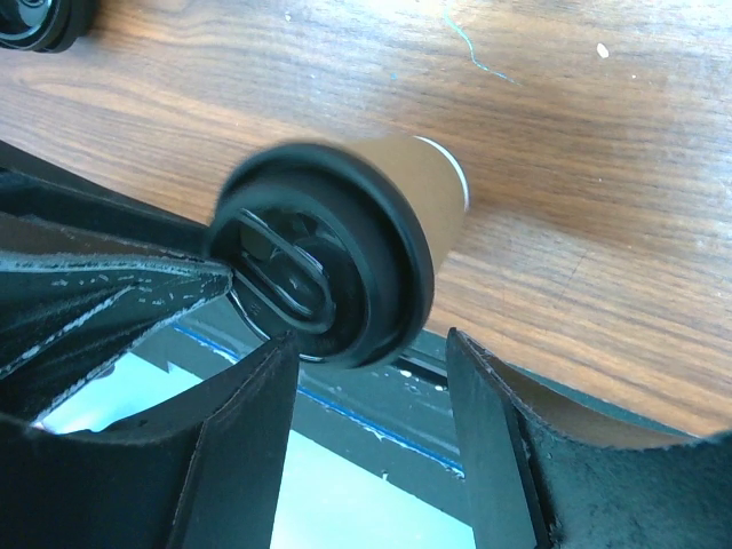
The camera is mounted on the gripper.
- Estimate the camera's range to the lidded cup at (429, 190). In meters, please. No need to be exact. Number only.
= 0.17
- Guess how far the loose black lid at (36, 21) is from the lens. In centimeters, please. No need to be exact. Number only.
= 27
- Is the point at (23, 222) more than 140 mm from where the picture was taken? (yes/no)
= No.
